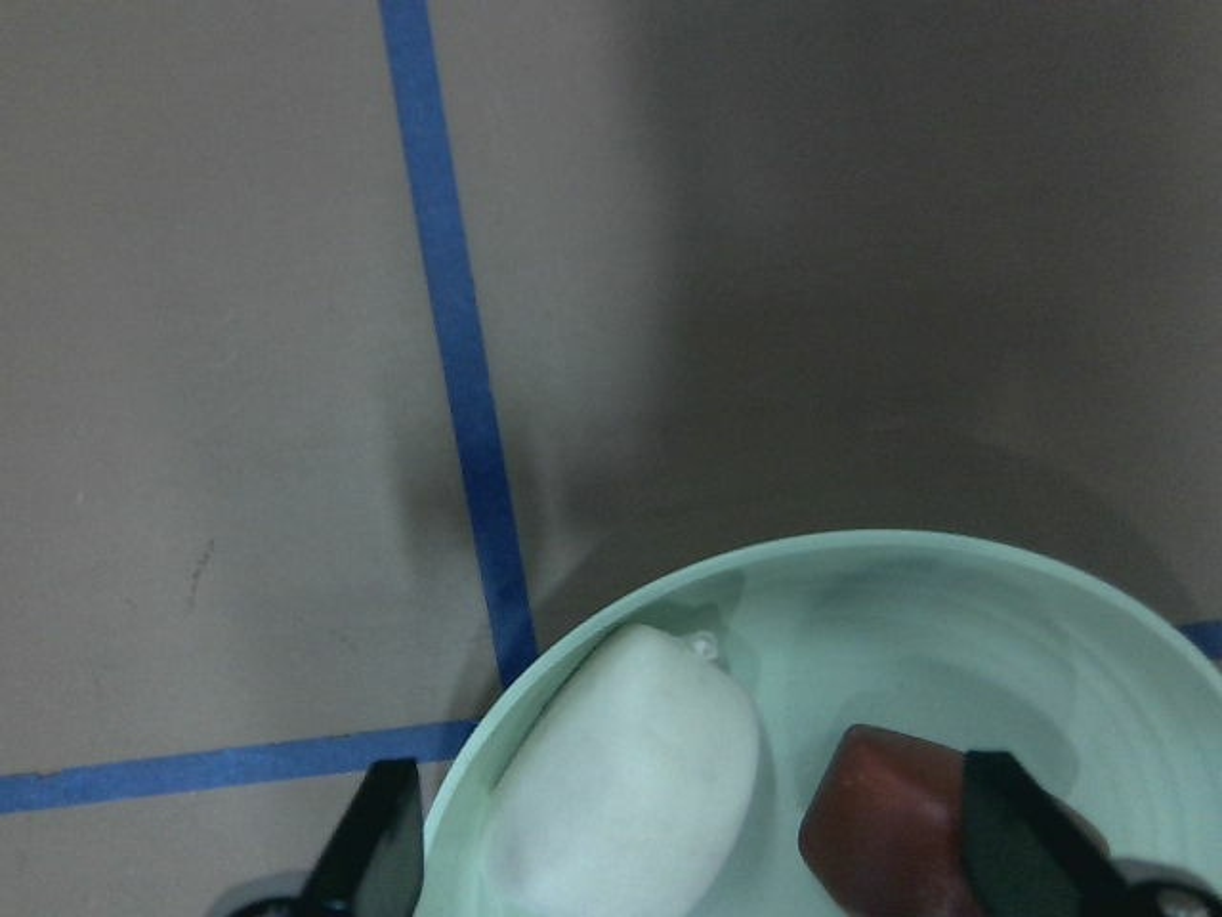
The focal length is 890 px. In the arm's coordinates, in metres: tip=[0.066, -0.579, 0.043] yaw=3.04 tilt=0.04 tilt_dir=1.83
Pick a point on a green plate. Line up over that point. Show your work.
Green plate: pixel (957, 640)
Spot straight below the gripper: (678, 738)
Error right in the image ≈ 0.067 m
Error up in the image ≈ 0.008 m
Image right, in the arm's axes = (cos(yaw), sin(yaw)) = (cos(3.04), sin(3.04)) = (-0.995, 0.101)
Image up, in the arm's axes = (-sin(yaw), cos(yaw)) = (-0.101, -0.995)
Move = error right * image right + error up * image up = 0.067 * (-0.995, 0.101) + 0.008 * (-0.101, -0.995) = (-0.067, -0.001) m
Goal = tip + move = (0.066, -0.579) + (-0.067, -0.001) = (-0.001, -0.580) m
Length of the move = sqrt((-0.067)^2 + (-0.001)^2) = 0.067 m
Already lined up (within 0.02 m)? 0.067 >= 0.02, so no
